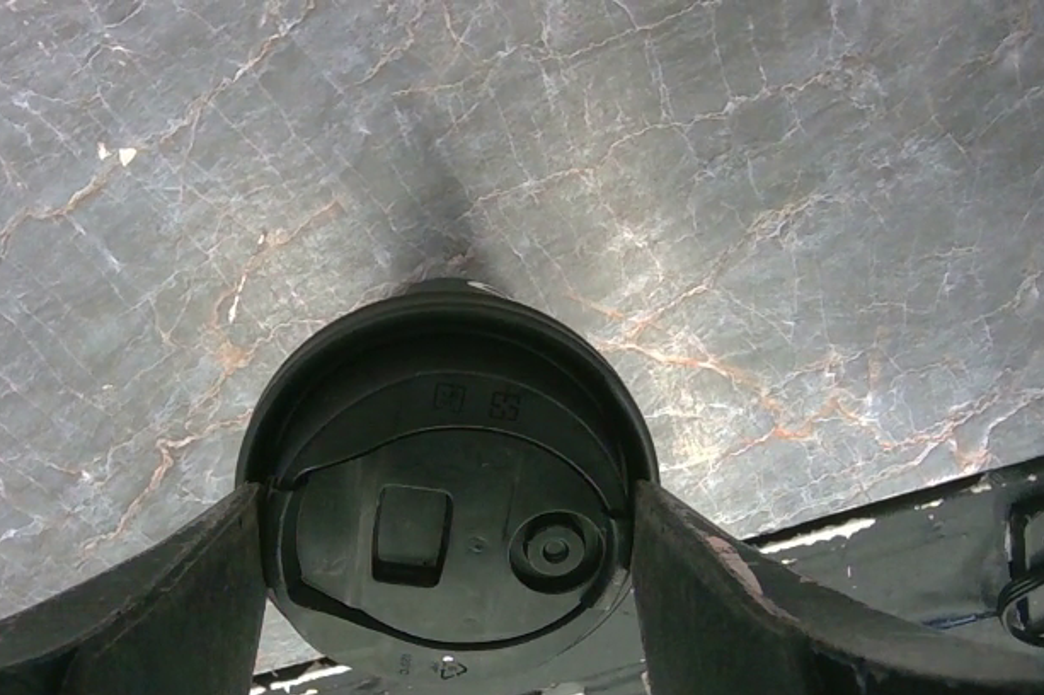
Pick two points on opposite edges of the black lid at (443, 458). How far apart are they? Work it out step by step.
Physical size ≈ 8.0 cm
Opposite edges: (398, 296), (503, 668)
Size in the image = √((503 - 398)² + (668 - 296)²) = 387 px
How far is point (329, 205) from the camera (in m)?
0.245
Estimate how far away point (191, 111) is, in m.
0.233
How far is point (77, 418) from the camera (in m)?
0.272
